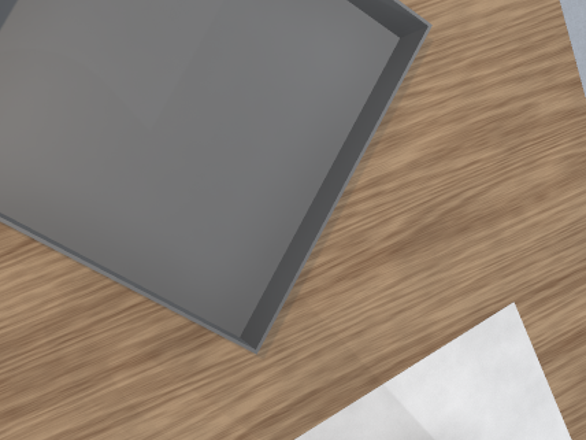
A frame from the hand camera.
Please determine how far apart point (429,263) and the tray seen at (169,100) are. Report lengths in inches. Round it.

9 inches

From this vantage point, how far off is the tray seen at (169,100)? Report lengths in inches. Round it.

17 inches

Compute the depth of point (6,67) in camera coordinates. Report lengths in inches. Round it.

16 inches

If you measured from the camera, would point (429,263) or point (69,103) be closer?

point (69,103)

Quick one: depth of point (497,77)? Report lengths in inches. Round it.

20 inches

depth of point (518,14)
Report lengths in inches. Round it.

20 inches

